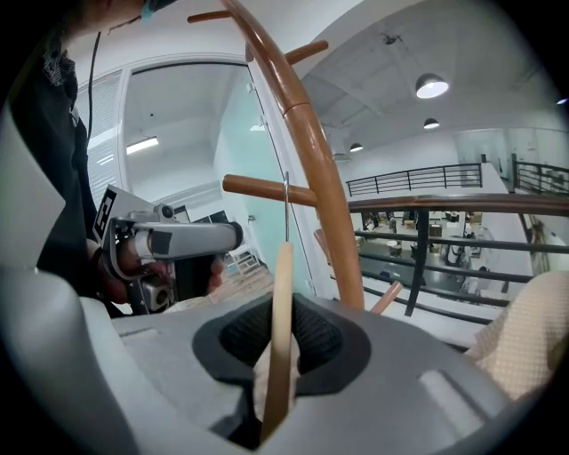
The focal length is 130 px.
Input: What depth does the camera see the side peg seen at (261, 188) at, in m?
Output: 0.112 metres
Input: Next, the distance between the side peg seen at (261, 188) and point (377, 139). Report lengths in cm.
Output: 736.5 centimetres
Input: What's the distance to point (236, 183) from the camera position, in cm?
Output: 11.0 centimetres
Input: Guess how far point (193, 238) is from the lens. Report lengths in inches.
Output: 3.8 inches
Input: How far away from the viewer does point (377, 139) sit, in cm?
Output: 469.7 centimetres
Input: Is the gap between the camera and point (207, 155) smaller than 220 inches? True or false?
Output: true
